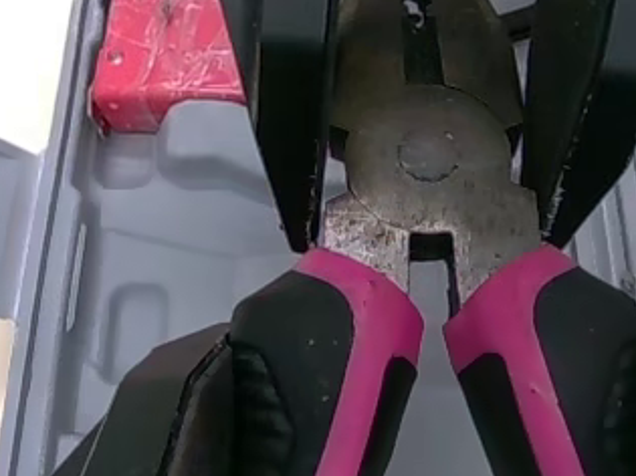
**Question:** Estimate how far from the lens the scuffed red block @ (164, 35) is.
A. 0.318 m
B. 0.197 m
**Answer:** B. 0.197 m

**Question:** What depth would a depth sensor at the camera report for the spot at (59, 160)?
A. 0.183 m
B. 0.287 m
**Answer:** A. 0.183 m

**Question:** Would you say the spot at (350, 275) sits under 0.18 m away from the camera?
A. Yes
B. No
**Answer:** A. Yes

**Question:** The spot at (505, 206) — depth?
A. 0.178 m
B. 0.092 m
**Answer:** B. 0.092 m

**Question:** Distance between the scuffed red block @ (164, 35) and the spot at (530, 182) please
A. 0.196 m
B. 0.081 m
C. 0.126 m
D. 0.052 m
**Answer:** C. 0.126 m

**Question:** What's the depth to the spot at (598, 109)?
A. 0.043 m
B. 0.086 m
C. 0.021 m
D. 0.011 m
**Answer:** B. 0.086 m

**Question:** What is the true 3D distance from the spot at (505, 206) to the spot at (17, 335)?
A. 0.409 m
B. 0.114 m
C. 0.216 m
**Answer:** B. 0.114 m

**Question:** Kindly provide the distance between the spot at (59, 160) and the spot at (386, 378).
A. 0.788 m
B. 0.234 m
C. 0.128 m
D. 0.430 m
**Answer:** C. 0.128 m

